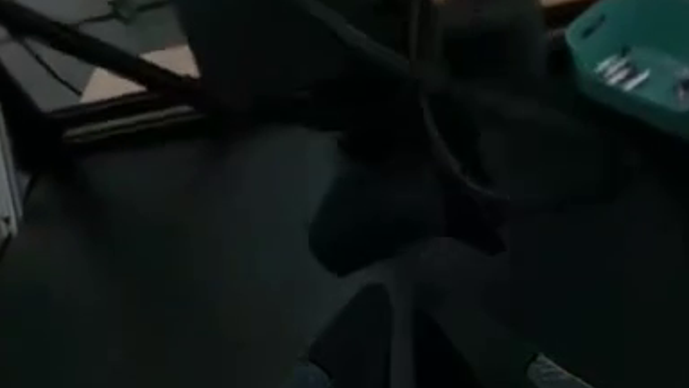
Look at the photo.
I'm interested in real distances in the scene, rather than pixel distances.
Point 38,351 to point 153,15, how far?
2.43 meters.

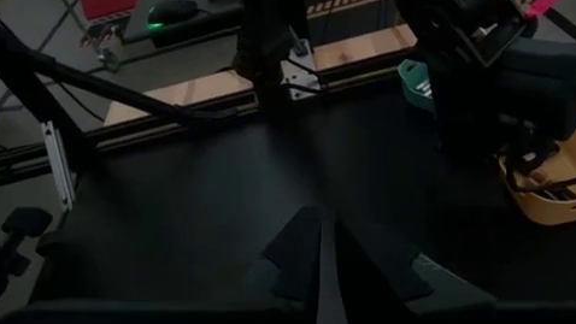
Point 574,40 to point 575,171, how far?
1.88 meters.

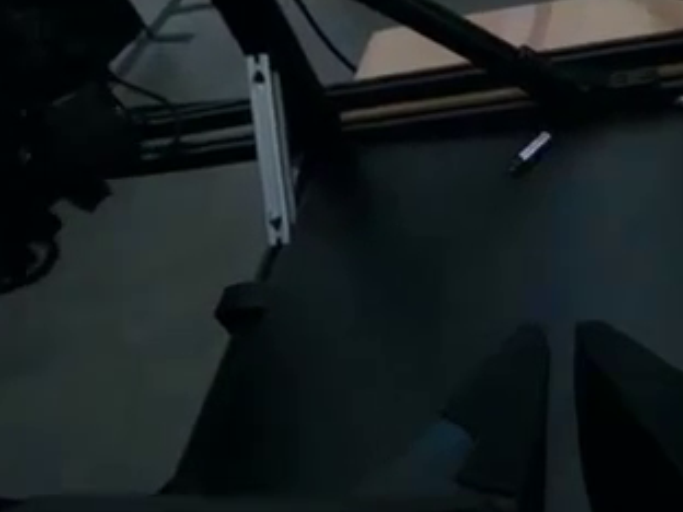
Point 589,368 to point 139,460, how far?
1.67 meters.

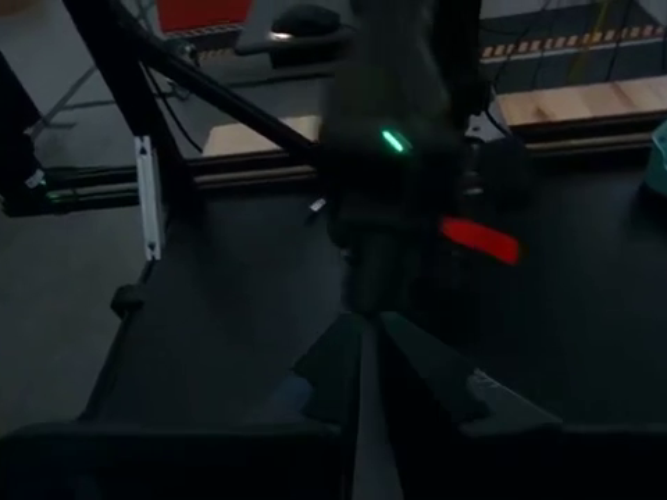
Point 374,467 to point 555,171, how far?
0.41 meters.

